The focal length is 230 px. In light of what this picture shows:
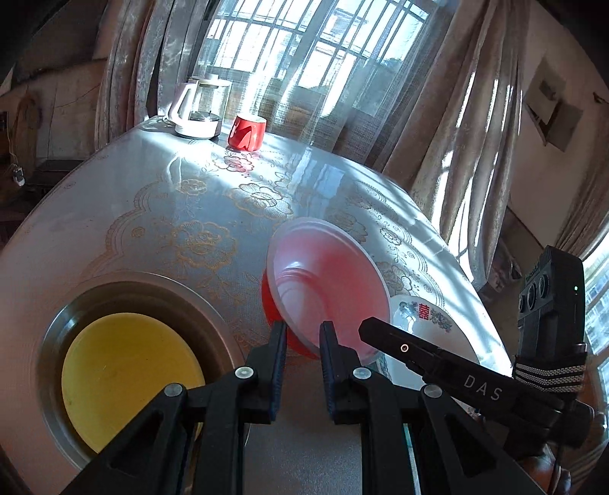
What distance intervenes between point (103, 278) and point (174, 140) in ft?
1.587

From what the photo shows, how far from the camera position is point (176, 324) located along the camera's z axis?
0.548 feet

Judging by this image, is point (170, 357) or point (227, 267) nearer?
point (170, 357)

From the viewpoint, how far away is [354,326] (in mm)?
188

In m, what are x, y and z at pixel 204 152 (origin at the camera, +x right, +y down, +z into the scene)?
(-0.227, -0.261, 0.460)

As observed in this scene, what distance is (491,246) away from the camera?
3.650 feet

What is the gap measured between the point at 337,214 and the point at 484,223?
3.877 ft

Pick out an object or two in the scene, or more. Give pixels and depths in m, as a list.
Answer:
- yellow dish (129, 364): 0.137 m
- table (170, 190): 0.328 m
- pan (152, 297): 0.161 m
- bowl (327, 281): 0.206 m

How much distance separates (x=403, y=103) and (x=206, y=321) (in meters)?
1.193

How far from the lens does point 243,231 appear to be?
0.323 metres

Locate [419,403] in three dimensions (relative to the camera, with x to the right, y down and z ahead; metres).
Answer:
(0.040, 0.047, 0.063)

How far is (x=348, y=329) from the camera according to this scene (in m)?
0.188

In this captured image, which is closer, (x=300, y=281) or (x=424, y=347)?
(x=424, y=347)

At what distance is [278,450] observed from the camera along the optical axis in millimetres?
151

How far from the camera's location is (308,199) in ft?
1.509

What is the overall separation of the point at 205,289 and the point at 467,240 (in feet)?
4.491

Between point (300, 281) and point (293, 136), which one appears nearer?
point (300, 281)

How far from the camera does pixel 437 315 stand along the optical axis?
283 millimetres
